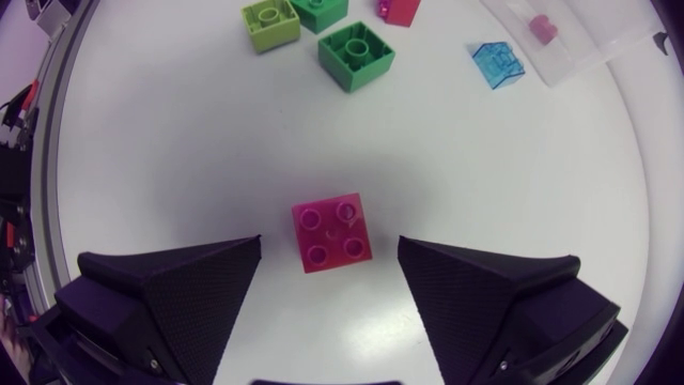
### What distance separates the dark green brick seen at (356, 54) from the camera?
0.130 m

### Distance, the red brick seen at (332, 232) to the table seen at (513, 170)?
0.134 m

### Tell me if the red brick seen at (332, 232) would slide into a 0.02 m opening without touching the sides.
No

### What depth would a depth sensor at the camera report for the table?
0.136 m

